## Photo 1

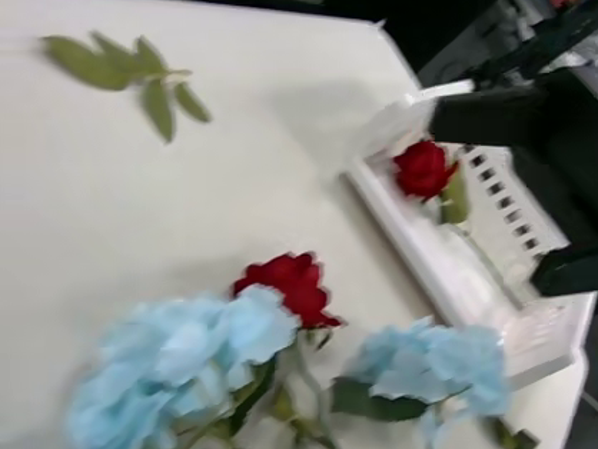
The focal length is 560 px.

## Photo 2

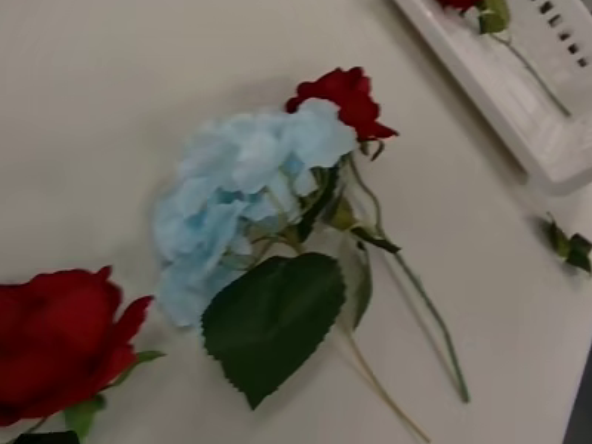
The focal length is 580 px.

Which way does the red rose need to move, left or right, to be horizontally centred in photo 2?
right
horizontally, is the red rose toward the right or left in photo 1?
right
